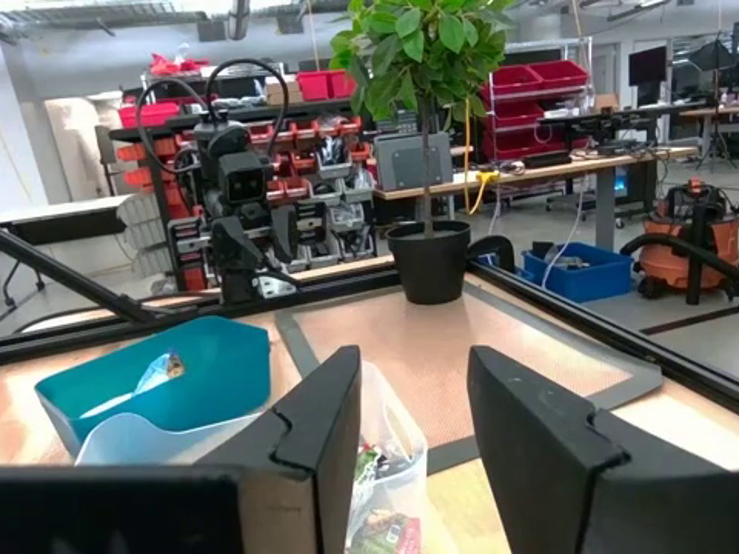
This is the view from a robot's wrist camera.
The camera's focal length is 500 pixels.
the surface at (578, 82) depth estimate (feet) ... 12
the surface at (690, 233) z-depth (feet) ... 7
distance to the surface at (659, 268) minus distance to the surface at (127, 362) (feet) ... 6
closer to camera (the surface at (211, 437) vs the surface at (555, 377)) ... surface at (211, 437)
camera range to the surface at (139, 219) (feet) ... 8
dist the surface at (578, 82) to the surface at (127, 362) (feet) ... 13
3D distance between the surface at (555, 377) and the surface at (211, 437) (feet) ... 1
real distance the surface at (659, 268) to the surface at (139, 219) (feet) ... 8
